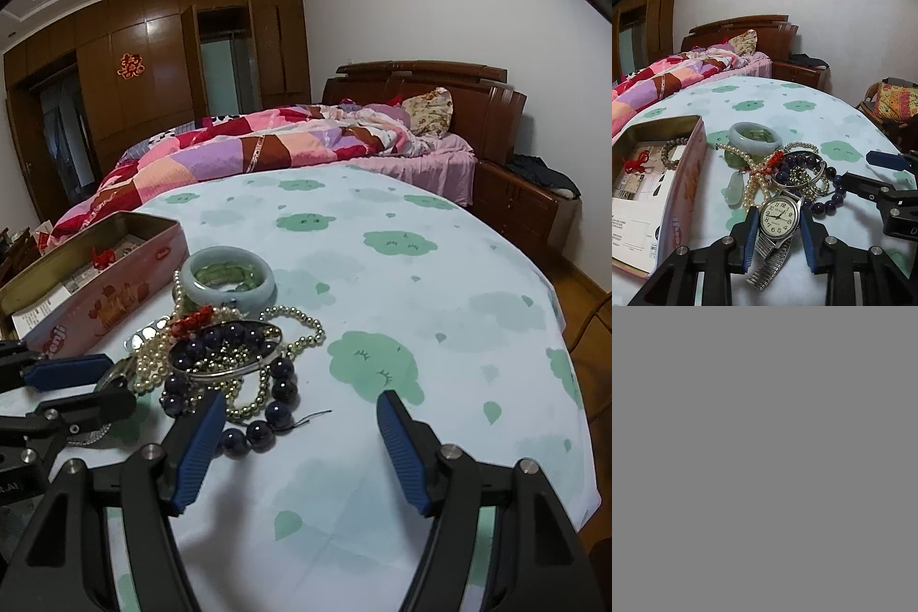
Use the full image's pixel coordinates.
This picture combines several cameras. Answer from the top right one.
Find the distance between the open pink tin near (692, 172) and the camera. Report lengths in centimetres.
14.8 centimetres.
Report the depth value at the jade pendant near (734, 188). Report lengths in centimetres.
15.9 centimetres.
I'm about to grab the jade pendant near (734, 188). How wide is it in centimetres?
1.7 centimetres.
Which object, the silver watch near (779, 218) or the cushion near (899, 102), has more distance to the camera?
The cushion.
